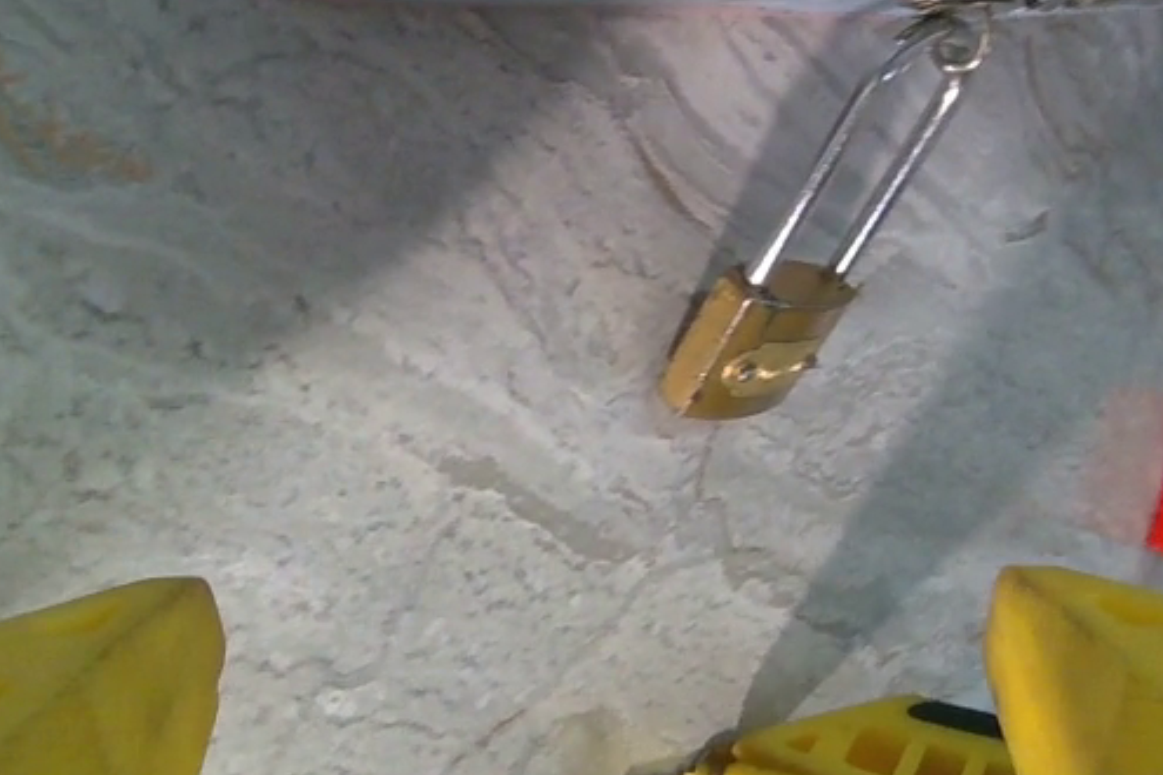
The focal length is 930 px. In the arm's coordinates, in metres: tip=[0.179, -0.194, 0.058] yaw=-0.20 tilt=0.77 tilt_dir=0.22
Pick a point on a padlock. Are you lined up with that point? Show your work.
Padlock: at (755, 341)
Spot straight below the gripper: (371, 488)
Gap right in the picture ≈ 0.058 m
Gap up in the picture ≈ 0.016 m
Picture right, in the arm's axes = (cos(yaw), sin(yaw)) = (cos(-0.20), sin(-0.20)) = (0.980, -0.199)
Picture up, in the arm's axes = (-sin(yaw), cos(yaw)) = (0.199, 0.980)
Move = gap right × picture right + gap up × picture up = 0.058 × (0.980, -0.199) + 0.016 × (0.199, 0.980) = (0.060, 0.004) m
Target = tip + move = (0.179, -0.194) + (0.060, 0.004) = (0.239, -0.190) m
Distance to move = √(0.060² + 0.004²) = 0.060 m
Lined up (within 0.02 m)? 0.060 ≥ 0.02, so no
